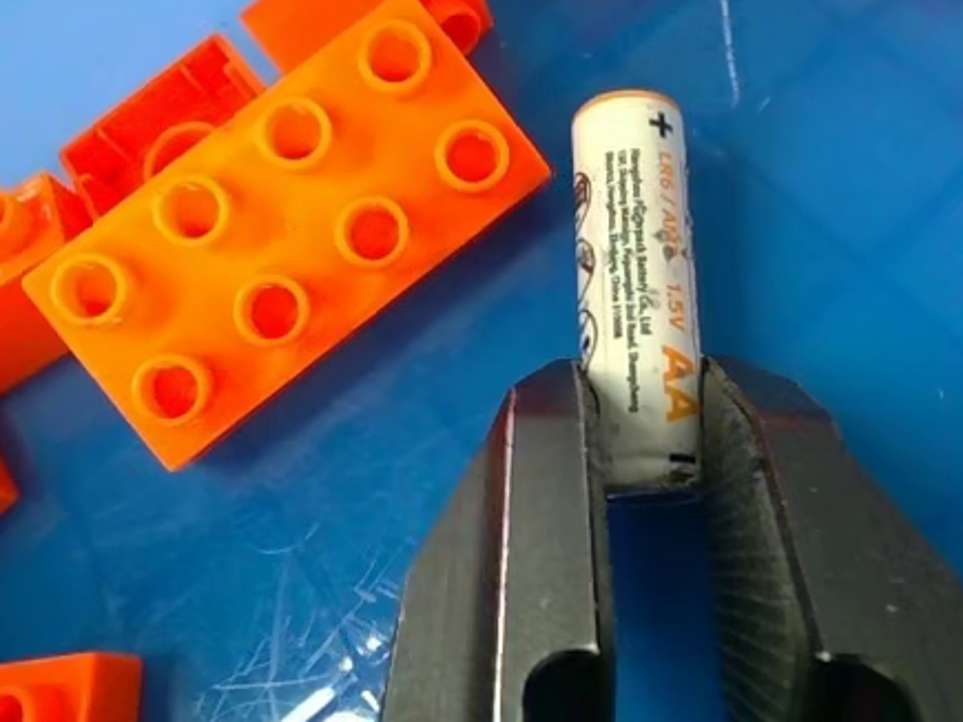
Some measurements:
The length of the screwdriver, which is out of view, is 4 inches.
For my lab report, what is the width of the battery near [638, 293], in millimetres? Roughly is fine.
13
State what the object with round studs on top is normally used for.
building and play
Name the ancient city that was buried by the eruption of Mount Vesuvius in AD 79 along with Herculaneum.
Pompeii
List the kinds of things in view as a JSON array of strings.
["battery", "toy building bricks", "gripper jaws", "blue surface"]
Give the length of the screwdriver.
4 inches
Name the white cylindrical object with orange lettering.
an AA battery
